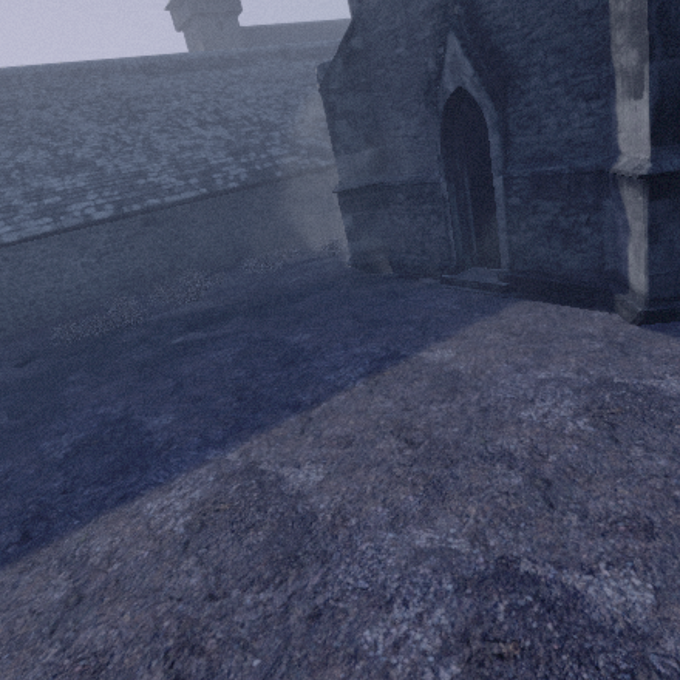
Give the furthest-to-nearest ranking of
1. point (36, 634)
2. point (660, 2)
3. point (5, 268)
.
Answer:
point (5, 268) → point (660, 2) → point (36, 634)

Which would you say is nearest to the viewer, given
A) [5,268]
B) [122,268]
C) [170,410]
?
[170,410]

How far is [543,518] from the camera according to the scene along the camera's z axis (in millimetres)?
4634

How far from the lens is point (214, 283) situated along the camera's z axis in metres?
16.4

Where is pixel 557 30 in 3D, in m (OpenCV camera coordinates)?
(3.61, -5.16, 7.81)

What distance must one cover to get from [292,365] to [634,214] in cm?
609

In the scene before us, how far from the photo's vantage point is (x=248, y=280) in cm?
1649

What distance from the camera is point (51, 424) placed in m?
8.98

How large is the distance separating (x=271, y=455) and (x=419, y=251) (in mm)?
7509

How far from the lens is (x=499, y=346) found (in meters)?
8.04

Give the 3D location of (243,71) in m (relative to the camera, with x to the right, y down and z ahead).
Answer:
(-4.68, -13.11, 23.38)

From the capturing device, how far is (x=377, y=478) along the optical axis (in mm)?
5675

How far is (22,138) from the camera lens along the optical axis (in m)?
17.6

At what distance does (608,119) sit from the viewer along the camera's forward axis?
7.70 m

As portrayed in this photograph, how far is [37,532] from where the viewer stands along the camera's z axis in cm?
614

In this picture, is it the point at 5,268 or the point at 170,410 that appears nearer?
the point at 170,410

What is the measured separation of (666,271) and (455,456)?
4.46 m

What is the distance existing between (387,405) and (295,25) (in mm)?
40327

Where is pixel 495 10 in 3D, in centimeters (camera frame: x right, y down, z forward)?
(282, -600, 854)

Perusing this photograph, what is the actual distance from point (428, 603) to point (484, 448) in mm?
2075

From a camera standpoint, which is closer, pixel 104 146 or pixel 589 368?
pixel 589 368

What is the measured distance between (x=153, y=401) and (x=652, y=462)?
7.59 metres

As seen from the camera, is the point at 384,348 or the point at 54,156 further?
the point at 54,156
